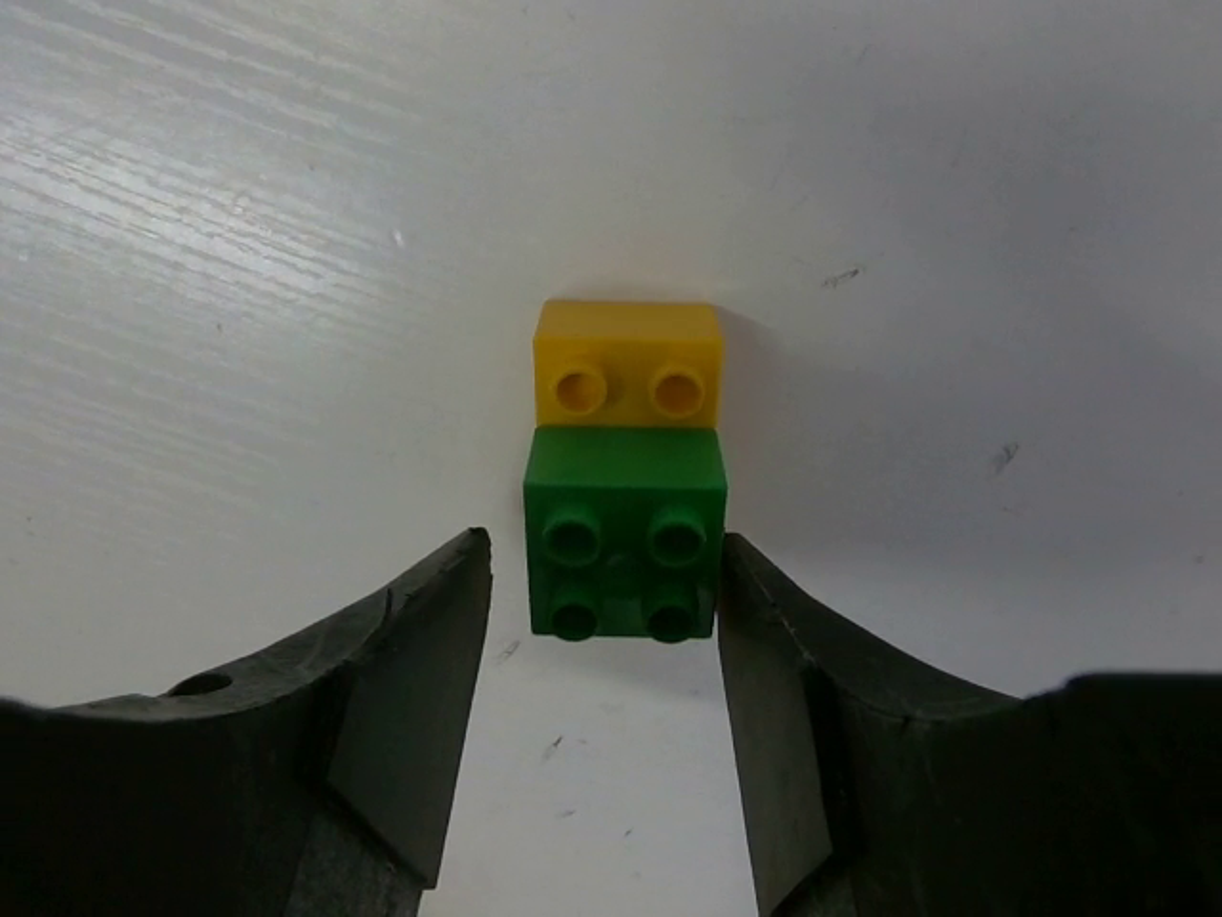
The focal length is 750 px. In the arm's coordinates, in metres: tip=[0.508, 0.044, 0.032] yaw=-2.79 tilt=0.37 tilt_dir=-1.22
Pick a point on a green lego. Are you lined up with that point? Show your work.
Green lego: pixel (629, 533)
Where the gripper would land: (599, 546)
Error right in the image: about 0.007 m
Error up in the image: about 0.019 m
Image right, in the arm's axes = (cos(yaw), sin(yaw)) = (cos(-2.79), sin(-2.79)) = (-0.939, -0.344)
Image up, in the arm's axes = (-sin(yaw), cos(yaw)) = (0.344, -0.939)
Move = error right * image right + error up * image up = 0.007 * (-0.939, -0.344) + 0.019 * (0.344, -0.939) = (0.000, -0.020) m
Goal = tip + move = (0.508, 0.044) + (0.000, -0.020) = (0.508, 0.024) m
Distance to move = sqrt(0.000^2 + (-0.020)^2) = 0.02000 m
Lined up (within 0.02 m)? 0.02000 >= 0.02, so no
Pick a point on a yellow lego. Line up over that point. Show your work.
Yellow lego: pixel (629, 365)
Where the gripper would land: (599, 546)
Error right in the image: about 0.007 m
Error up in the image: about 0.041 m
Image right, in the arm's axes = (cos(yaw), sin(yaw)) = (cos(-2.79), sin(-2.79)) = (-0.939, -0.344)
Image up, in the arm's axes = (-sin(yaw), cos(yaw)) = (0.344, -0.939)
Move = error right * image right + error up * image up = 0.007 * (-0.939, -0.344) + 0.041 * (0.344, -0.939) = (0.008, -0.041) m
Goal = tip + move = (0.508, 0.044) + (0.008, -0.041) = (0.516, 0.003) m
Distance to move = sqrt(0.008^2 + (-0.041)^2) = 0.042 m
Lined up before moving (within 0.02 m)? 0.042 >= 0.02, so no
